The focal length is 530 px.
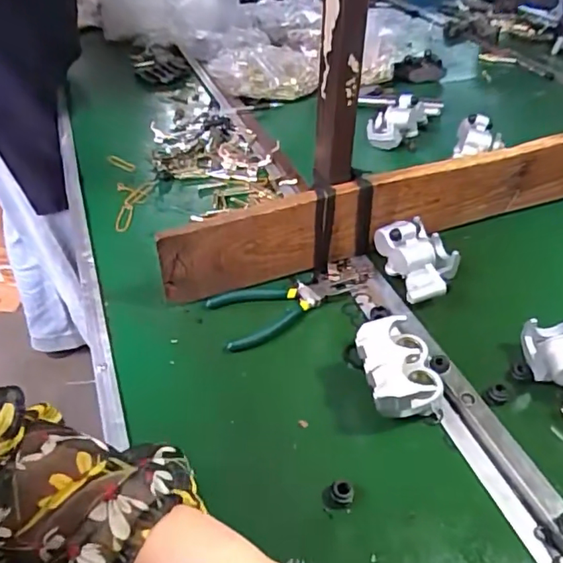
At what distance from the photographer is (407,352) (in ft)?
1.372

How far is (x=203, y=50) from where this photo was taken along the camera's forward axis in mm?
1052

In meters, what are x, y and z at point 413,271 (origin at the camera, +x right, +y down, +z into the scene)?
(0.135, -0.010, 0.535)

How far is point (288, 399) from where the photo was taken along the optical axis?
1.495 ft

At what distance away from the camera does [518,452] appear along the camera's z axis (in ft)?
1.364

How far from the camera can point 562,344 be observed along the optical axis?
440 mm

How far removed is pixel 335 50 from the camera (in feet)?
1.519

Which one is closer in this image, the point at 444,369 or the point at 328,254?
the point at 444,369

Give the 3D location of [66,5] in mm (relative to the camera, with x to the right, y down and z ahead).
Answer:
(-354, -454, 864)

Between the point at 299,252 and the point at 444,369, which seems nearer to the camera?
the point at 444,369

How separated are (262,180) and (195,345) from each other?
0.309 metres

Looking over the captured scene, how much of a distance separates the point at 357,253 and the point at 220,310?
171 millimetres

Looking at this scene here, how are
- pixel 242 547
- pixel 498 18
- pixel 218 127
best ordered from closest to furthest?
pixel 242 547, pixel 218 127, pixel 498 18

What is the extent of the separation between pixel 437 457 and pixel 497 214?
1.144 feet

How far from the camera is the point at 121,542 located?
243 millimetres

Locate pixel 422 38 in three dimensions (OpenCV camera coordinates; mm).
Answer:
(328, -564, 1217)

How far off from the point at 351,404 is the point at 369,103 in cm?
61.4

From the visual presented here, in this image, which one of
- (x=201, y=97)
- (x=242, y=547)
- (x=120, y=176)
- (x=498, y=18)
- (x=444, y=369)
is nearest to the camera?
(x=242, y=547)

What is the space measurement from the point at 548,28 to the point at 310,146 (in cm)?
85.6

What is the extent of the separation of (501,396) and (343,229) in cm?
22.8

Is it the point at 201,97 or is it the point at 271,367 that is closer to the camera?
the point at 271,367

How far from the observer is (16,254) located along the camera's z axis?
125.2 centimetres

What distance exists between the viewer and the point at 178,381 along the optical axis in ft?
1.549
